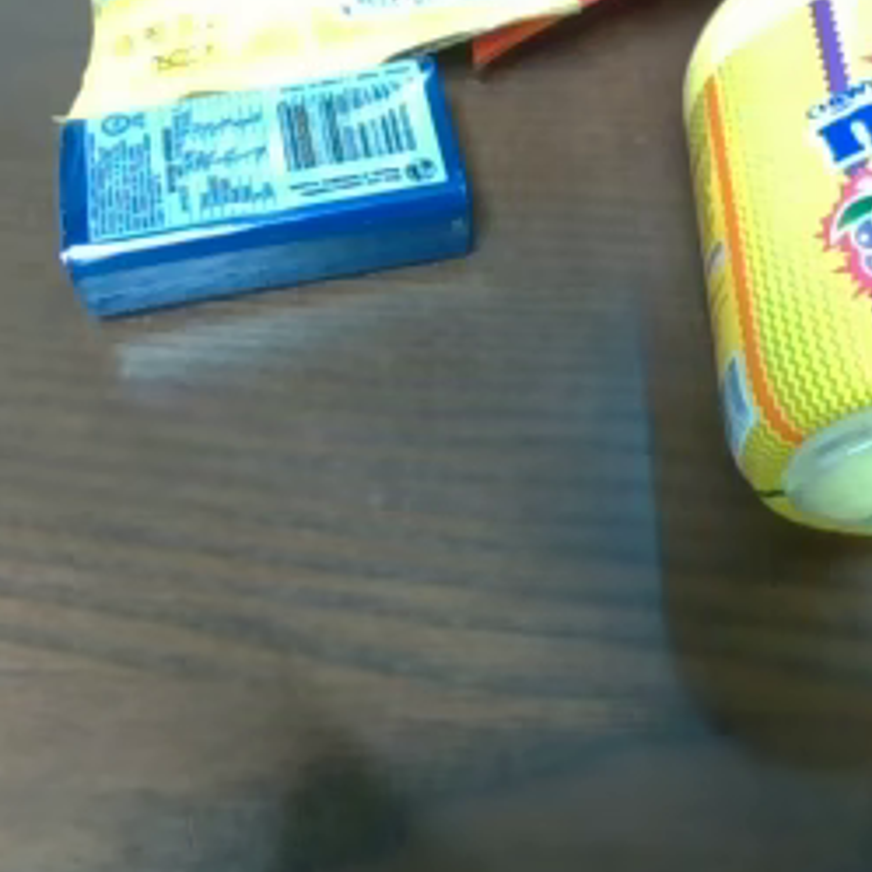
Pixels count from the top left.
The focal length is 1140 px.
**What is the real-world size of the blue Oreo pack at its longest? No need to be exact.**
8 centimeters

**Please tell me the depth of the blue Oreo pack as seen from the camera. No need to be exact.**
21 centimeters

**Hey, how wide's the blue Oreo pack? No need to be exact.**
4 centimeters

